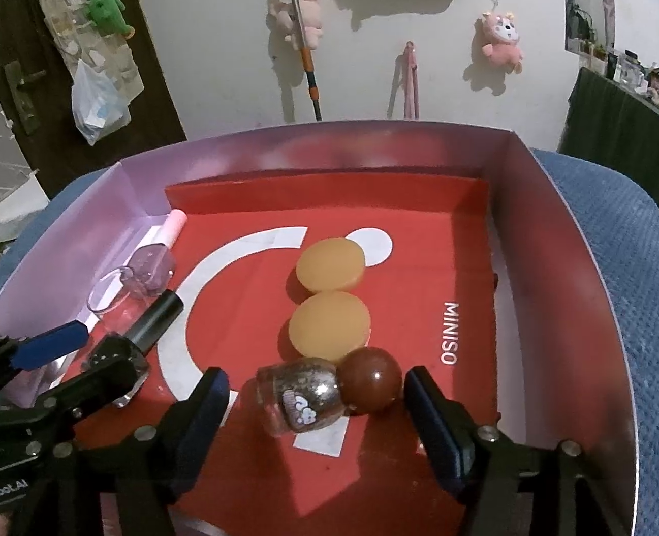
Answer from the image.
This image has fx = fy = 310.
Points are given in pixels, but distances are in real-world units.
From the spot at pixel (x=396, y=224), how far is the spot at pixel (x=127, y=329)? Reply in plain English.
As the crow flies, the spot at pixel (x=396, y=224) to the spot at pixel (x=127, y=329) is 7.2 inches.
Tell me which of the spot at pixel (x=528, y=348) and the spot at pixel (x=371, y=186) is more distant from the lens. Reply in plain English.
From the camera's viewpoint, the farther of the spot at pixel (x=528, y=348) and the spot at pixel (x=371, y=186) is the spot at pixel (x=371, y=186).
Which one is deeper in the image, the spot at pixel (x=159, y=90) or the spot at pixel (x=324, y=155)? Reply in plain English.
Between the spot at pixel (x=324, y=155) and the spot at pixel (x=159, y=90), the one lying at greater depth is the spot at pixel (x=159, y=90).
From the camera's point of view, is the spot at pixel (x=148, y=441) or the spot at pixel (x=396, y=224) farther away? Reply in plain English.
Of the spot at pixel (x=396, y=224) and the spot at pixel (x=148, y=441), the one sitting further away is the spot at pixel (x=396, y=224).
